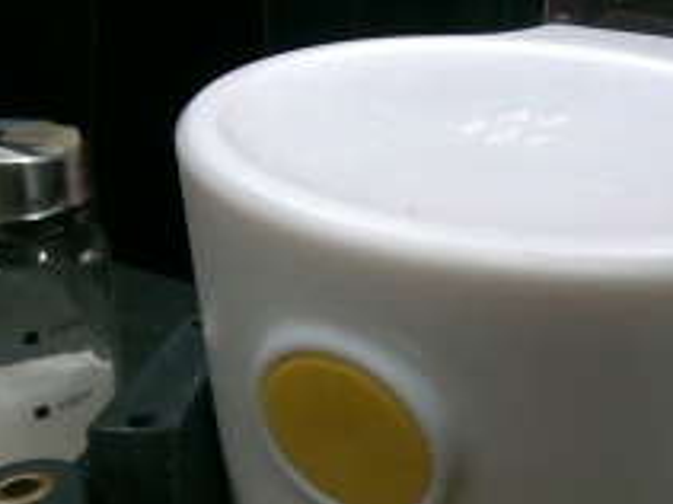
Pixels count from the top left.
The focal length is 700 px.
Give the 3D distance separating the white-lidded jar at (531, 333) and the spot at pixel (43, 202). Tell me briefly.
Close to 15.9 centimeters.
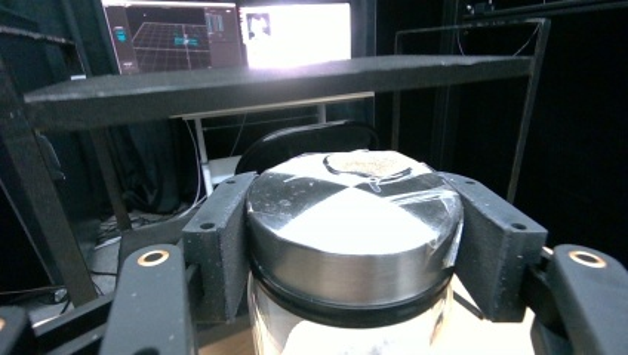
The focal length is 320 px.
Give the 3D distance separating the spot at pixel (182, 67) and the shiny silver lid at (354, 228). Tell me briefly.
Close to 203.0 centimeters.
